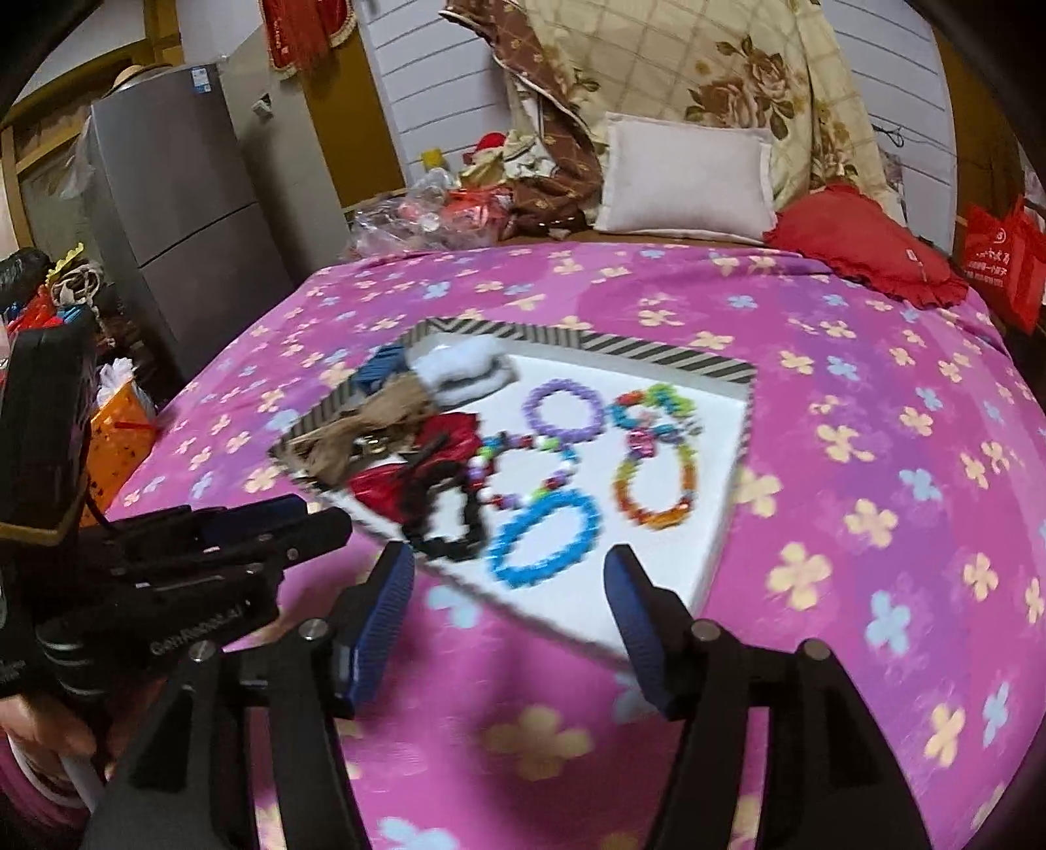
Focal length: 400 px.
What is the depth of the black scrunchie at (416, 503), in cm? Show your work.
Actual size ≈ 4.9 cm
Edges: (403, 522), (479, 504)
Apparent size = √((479 - 403)² + (522 - 504)²) = 78 px
Distance = focal length × actual size / apparent size = 400 × 4.9 / 78 = 25.1 cm
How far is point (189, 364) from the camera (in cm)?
101.6
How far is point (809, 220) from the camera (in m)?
0.485
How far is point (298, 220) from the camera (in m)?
1.415
